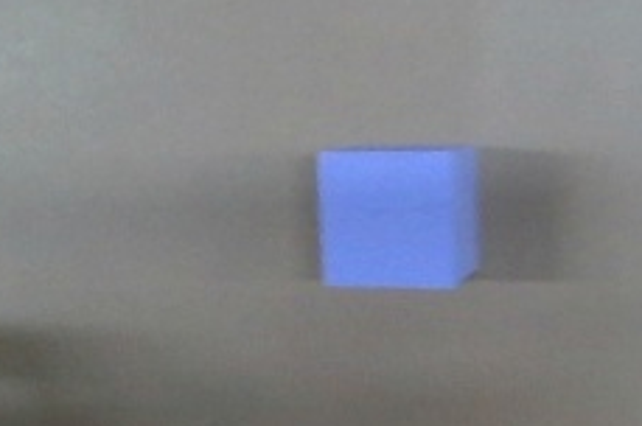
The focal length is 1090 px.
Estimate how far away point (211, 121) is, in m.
0.541
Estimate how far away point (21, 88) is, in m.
0.554
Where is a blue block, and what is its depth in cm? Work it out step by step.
Position in the image: (396, 205)
Endpoints: (398, 149), (398, 287)
Apparent size = 287 − 149 = 138 px
Actual size ≈ 6.0 cm
Depth = focal length × actual size / apparent size = 1090 × 6.0 / 138 = 47.4 cm
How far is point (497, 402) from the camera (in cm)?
55.3
